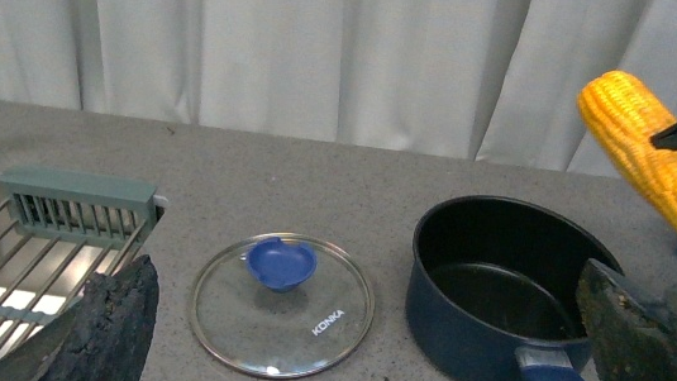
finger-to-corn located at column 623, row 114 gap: 30.3 centimetres
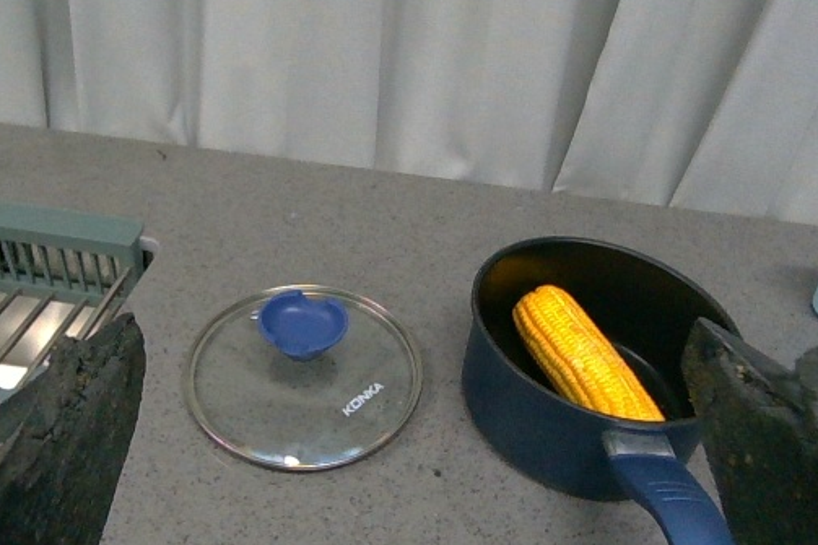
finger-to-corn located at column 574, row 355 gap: 34.8 centimetres
